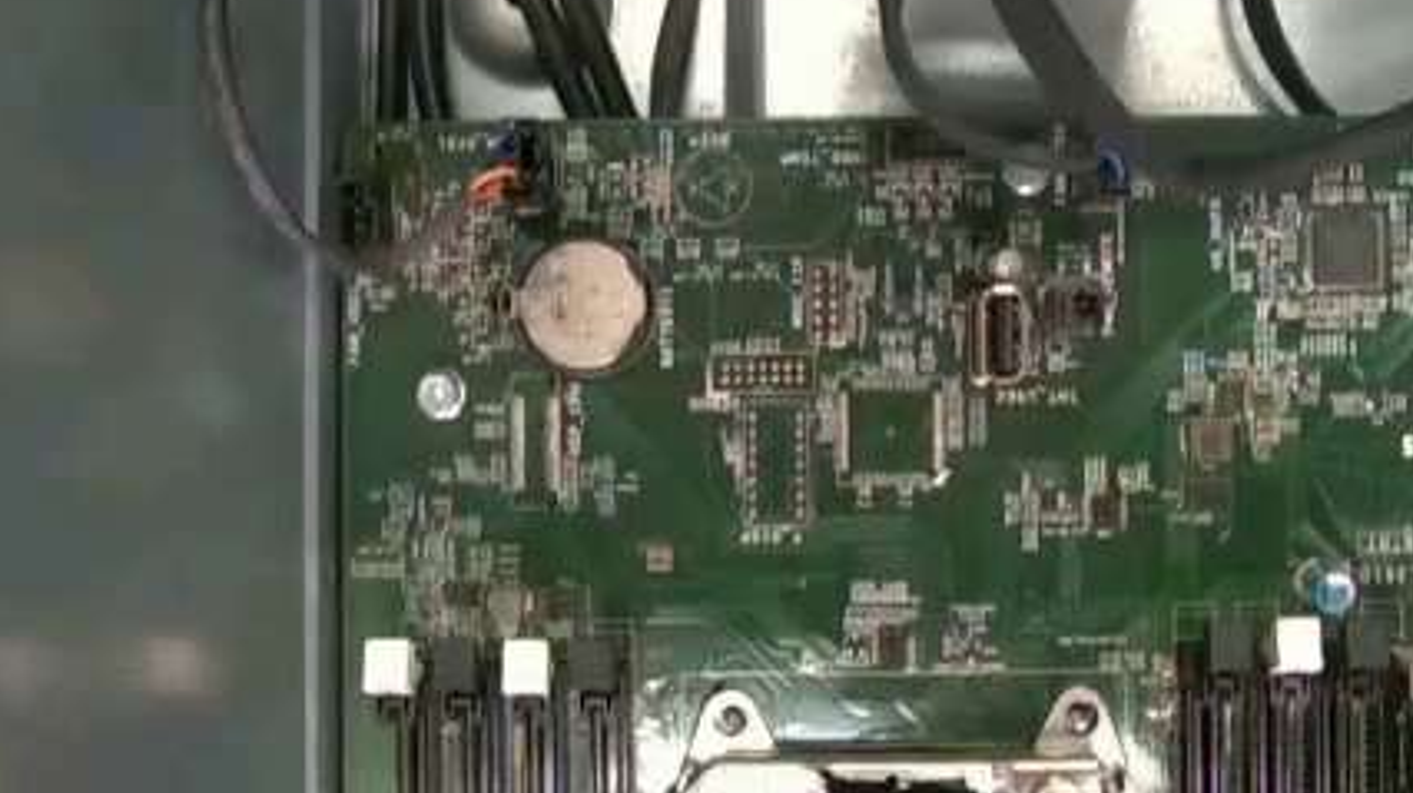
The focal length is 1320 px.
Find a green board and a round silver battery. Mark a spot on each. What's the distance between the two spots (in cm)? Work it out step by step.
Green board: at (1096, 419), depth ~ 21.3 cm
Round silver battery: at (575, 303), depth ~ 20.7 cm
Offset across the image ~ 8.5 cm
Depth offset = 21.3 - 20.7 = 0.6 cm
Straight-line distance = sqrt(offset across the image**2 + depth offset**2) = sqrt(8.5**2 + 0.6**2) = 8.5 cm
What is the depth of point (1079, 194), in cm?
21.4
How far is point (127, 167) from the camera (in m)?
0.155
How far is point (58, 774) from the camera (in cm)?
13.9
